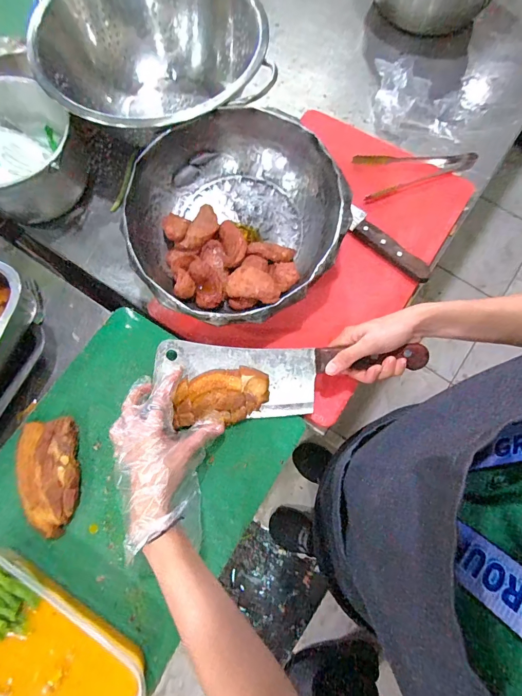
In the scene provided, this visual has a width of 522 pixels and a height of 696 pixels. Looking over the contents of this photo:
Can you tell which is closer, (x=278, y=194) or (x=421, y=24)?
(x=278, y=194)

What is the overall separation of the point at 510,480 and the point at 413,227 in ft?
1.514

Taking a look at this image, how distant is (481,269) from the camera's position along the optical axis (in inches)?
61.11

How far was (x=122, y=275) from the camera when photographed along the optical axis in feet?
1.823

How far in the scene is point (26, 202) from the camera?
1.774 ft

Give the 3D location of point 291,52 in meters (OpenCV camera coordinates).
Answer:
(0.059, -0.575, 0.711)

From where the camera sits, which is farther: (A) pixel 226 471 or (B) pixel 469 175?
(B) pixel 469 175

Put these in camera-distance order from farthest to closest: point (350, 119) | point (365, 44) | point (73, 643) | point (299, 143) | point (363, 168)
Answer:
point (365, 44)
point (350, 119)
point (363, 168)
point (299, 143)
point (73, 643)

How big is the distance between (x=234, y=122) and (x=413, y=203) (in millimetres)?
296

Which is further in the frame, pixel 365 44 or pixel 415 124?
pixel 365 44

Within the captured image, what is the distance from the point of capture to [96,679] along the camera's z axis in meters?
0.363

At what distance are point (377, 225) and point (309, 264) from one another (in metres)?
0.126

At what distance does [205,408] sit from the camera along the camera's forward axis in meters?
0.436

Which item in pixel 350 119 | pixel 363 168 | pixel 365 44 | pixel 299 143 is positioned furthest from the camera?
pixel 365 44

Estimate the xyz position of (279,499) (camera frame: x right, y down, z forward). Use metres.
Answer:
(0.064, 0.530, 1.276)

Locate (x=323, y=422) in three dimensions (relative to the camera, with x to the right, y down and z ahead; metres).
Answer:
(0.080, 0.095, 0.467)

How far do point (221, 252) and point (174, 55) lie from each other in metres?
0.396

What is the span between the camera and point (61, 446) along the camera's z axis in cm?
42.8

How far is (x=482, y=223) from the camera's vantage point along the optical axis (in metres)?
1.622

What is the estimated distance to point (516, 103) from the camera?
663 mm

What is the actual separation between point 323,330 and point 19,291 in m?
0.375

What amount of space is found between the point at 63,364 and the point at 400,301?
482 mm

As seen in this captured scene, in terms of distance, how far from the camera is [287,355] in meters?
0.446
